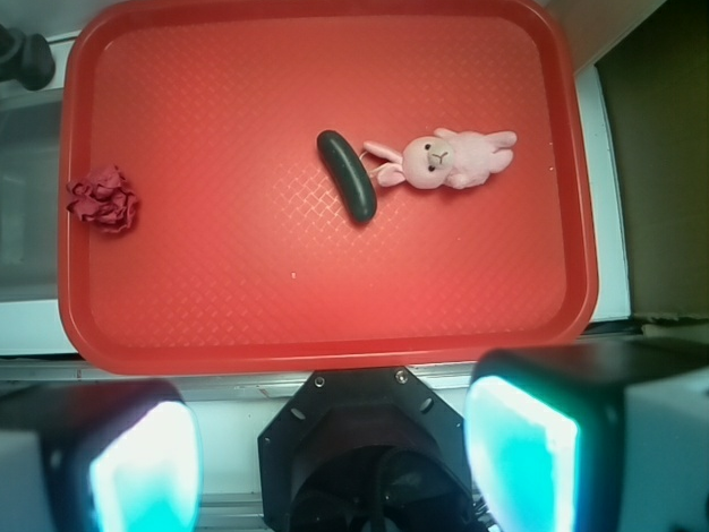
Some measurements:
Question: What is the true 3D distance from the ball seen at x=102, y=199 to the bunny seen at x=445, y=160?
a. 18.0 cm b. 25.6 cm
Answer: b

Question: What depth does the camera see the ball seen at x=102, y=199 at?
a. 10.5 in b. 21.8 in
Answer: a

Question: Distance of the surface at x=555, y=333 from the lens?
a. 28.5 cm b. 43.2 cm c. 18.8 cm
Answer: a

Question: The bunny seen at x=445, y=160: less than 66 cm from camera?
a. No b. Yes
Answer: b

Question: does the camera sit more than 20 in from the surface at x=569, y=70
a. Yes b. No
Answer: b

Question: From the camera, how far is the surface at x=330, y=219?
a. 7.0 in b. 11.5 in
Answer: b

